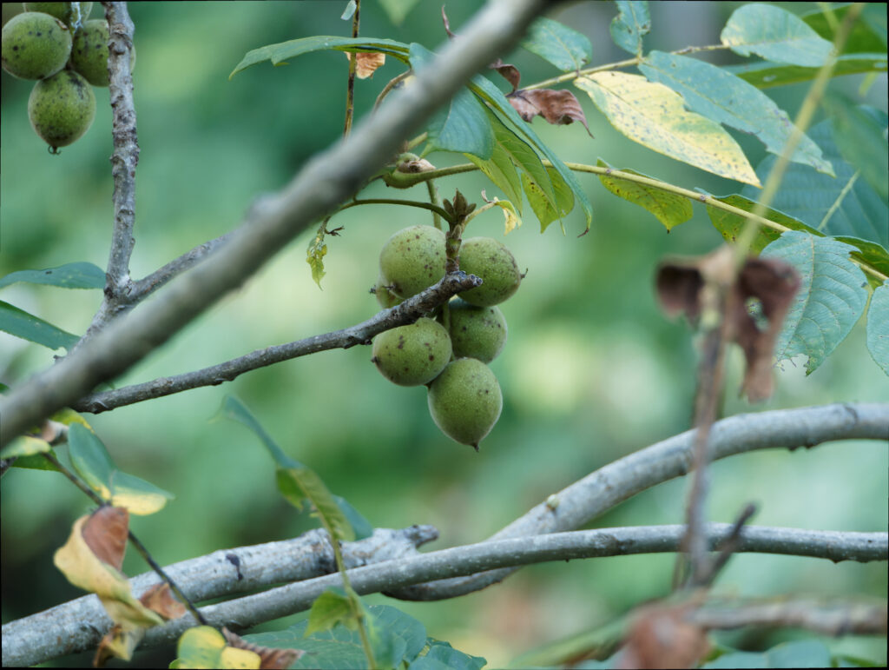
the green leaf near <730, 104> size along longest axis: 4.7 inches
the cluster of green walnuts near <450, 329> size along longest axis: 5.0 inches
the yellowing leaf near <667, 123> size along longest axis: 4.4 inches
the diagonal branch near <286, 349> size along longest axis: 8.3 inches
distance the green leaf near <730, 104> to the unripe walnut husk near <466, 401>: 8.7 inches
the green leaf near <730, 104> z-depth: 26.5 inches
